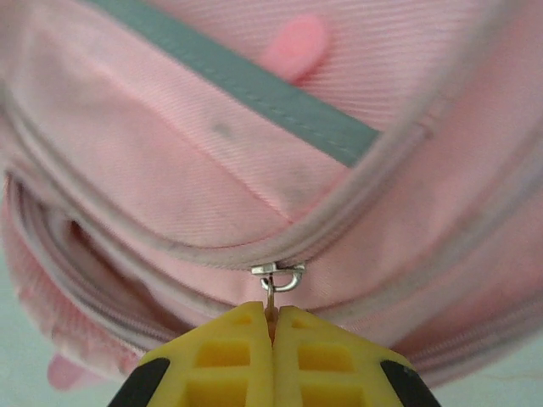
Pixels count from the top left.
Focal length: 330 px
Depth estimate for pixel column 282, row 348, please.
roughly 6.8 centimetres
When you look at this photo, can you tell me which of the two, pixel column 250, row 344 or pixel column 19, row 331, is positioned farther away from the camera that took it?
pixel column 19, row 331
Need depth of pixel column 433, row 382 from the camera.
roughly 12.9 centimetres
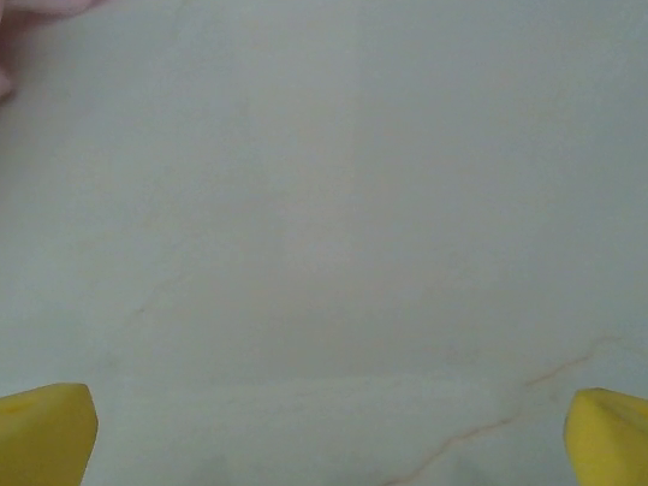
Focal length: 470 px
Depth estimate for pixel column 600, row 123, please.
roughly 19.3 centimetres
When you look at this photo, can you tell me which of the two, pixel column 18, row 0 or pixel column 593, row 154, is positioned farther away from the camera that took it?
pixel column 18, row 0
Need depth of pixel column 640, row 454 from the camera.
roughly 7.4 centimetres
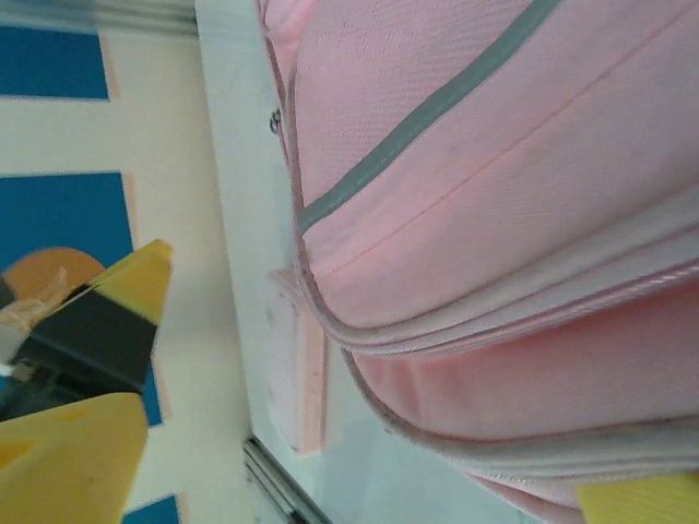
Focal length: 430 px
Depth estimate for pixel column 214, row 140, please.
roughly 65.4 centimetres
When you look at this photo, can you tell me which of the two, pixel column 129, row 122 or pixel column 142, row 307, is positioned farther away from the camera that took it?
pixel column 129, row 122
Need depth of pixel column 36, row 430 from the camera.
roughly 7.3 centimetres
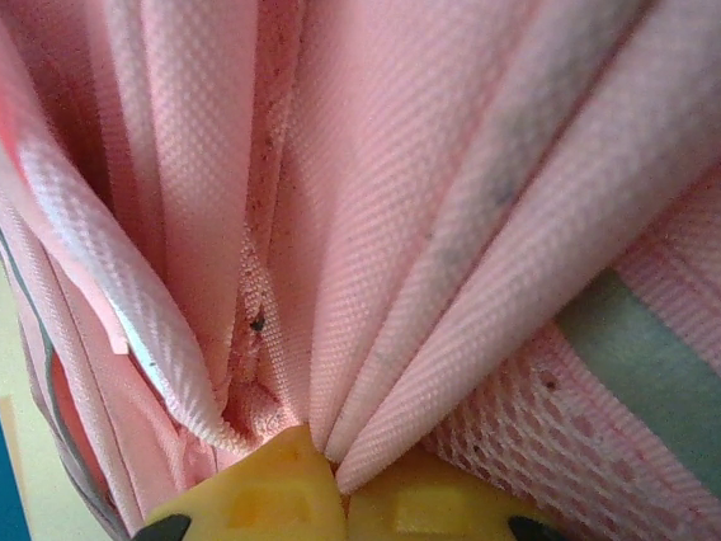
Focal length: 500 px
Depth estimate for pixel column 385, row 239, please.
roughly 6.3 centimetres
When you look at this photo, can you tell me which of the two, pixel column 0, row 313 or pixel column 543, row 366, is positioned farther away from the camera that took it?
pixel column 0, row 313
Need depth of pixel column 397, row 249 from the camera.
roughly 6.2 centimetres
